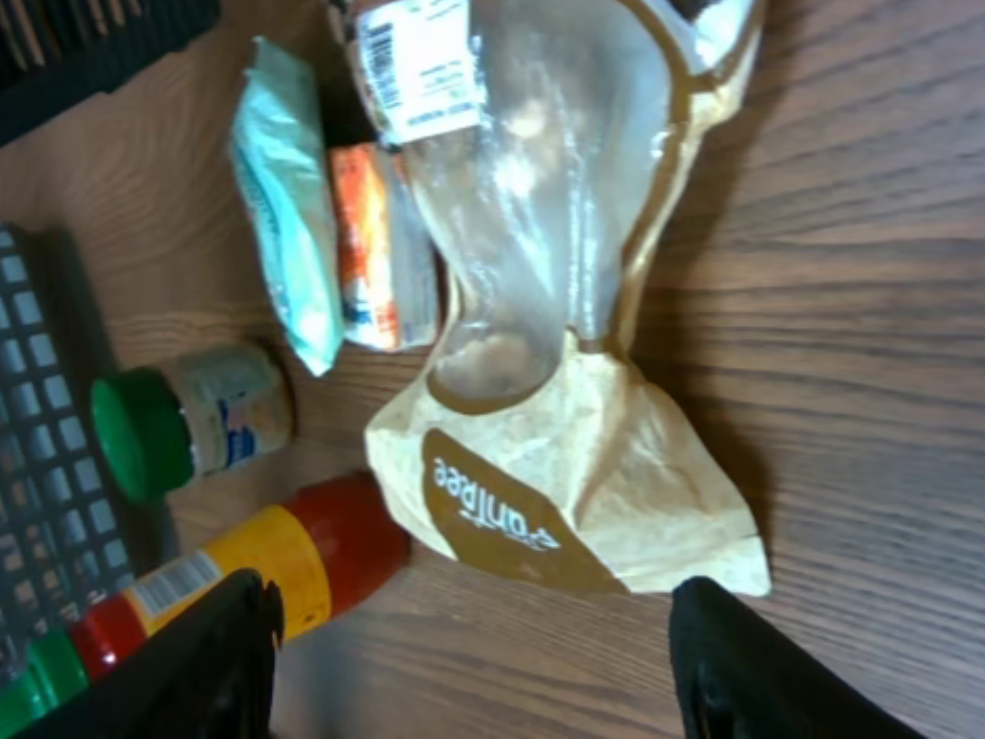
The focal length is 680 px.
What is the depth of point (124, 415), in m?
0.320
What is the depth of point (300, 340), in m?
0.272
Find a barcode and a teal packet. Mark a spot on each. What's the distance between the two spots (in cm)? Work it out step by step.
Barcode: pixel (191, 572), depth ≈ 27.4 cm
Teal packet: pixel (275, 128), depth ≈ 24.5 cm
Offset in the image plane ≈ 17.6 cm
Depth offset = 27.4 - 24.5 = 2.9 cm
Distance = √(offset in the image plane² + depth offset²) = √(17.6² + 2.9²) = 17.8 cm
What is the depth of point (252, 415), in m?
0.357
